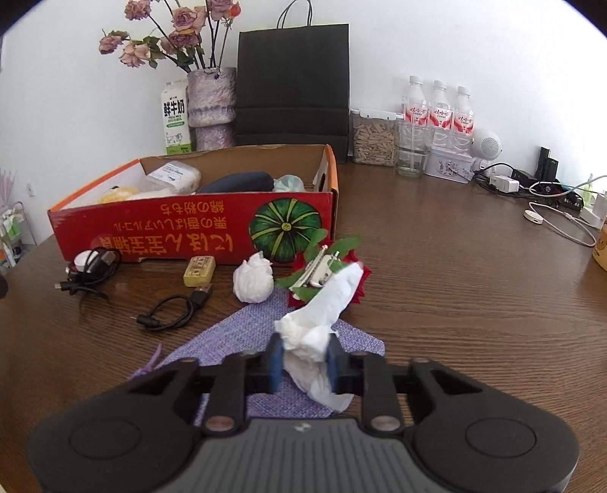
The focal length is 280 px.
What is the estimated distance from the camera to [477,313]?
0.202 metres

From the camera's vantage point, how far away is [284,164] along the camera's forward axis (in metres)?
0.417

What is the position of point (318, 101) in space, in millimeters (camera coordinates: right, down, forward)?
(30, -369, 525)

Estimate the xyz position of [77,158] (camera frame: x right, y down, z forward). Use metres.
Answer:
(-0.937, -0.477, 0.807)

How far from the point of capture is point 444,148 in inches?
20.89

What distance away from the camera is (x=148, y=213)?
22.1 cm

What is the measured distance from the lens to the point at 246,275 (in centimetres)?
20.8

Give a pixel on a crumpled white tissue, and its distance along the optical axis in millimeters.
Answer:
(315, 326), 136 millimeters

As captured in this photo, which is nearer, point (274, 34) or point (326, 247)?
point (326, 247)

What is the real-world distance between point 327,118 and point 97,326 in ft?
1.852

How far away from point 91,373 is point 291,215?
197 millimetres

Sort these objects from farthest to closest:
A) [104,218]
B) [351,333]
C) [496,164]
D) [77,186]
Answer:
[77,186]
[496,164]
[104,218]
[351,333]

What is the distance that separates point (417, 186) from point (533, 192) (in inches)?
12.92

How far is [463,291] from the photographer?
22.6cm

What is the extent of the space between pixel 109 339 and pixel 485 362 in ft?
0.913

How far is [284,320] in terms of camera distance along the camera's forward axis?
0.139 m

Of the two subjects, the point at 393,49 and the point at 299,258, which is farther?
the point at 393,49

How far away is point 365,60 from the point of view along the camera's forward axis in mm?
534
